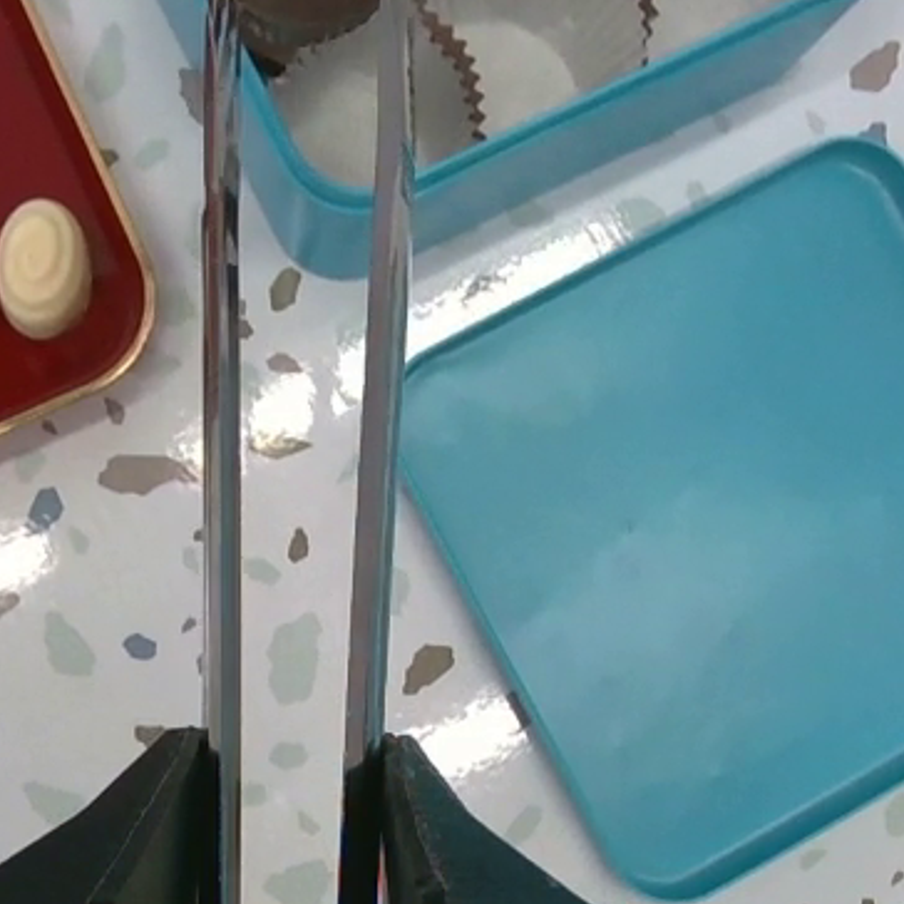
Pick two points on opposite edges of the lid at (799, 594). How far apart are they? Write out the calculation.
Real size ≈ 18.9 cm
Edge pixels: (616, 252), (900, 782)
Size in pixels = sqrt((900 - 616)^2 + (782 - 252)^2) = 601 px
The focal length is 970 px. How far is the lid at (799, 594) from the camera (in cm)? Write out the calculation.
Depth = focal length * real size / size in pixels = 970 * 18.9 / 601 = 30.5 cm
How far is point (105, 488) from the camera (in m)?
0.288
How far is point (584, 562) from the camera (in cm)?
29.7
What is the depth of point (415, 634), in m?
0.295
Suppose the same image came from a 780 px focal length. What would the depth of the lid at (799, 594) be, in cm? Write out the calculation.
Depth = focal length * real size / size in pixels = 780 * 18.9 / 601 = 24.5 cm
